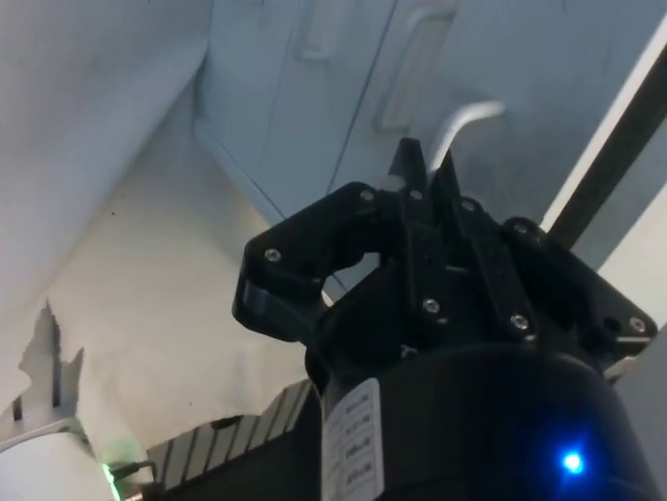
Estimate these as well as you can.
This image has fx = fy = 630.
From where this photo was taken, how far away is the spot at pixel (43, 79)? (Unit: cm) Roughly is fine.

~44 cm

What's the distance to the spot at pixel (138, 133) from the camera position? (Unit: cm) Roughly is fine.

~49 cm

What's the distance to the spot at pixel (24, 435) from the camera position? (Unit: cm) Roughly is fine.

~68 cm

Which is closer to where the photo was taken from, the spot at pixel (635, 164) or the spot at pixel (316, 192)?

The spot at pixel (635, 164)

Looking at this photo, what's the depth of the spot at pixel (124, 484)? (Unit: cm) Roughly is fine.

~77 cm

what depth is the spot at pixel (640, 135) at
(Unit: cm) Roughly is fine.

~24 cm

